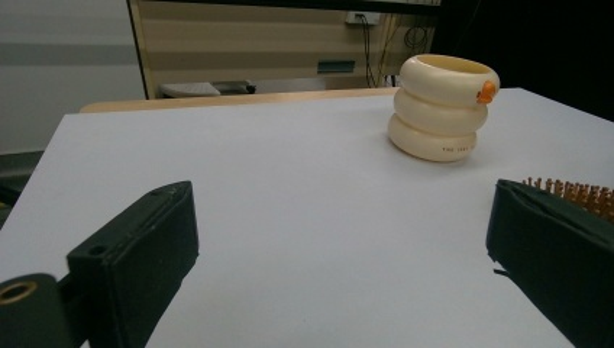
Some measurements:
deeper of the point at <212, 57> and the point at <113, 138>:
the point at <212, 57>
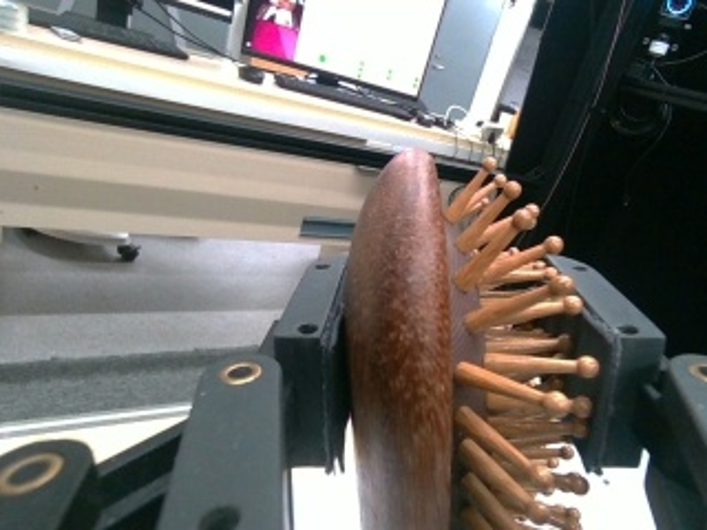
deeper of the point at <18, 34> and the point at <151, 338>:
the point at <151, 338>
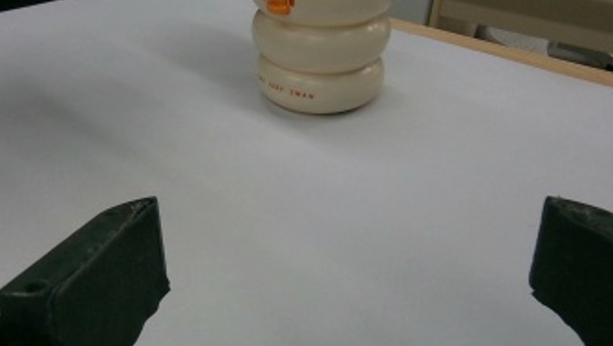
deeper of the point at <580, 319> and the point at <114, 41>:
the point at <114, 41>
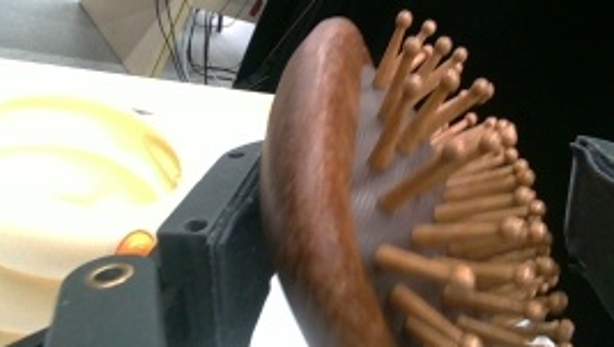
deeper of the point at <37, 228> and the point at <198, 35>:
the point at <198, 35>
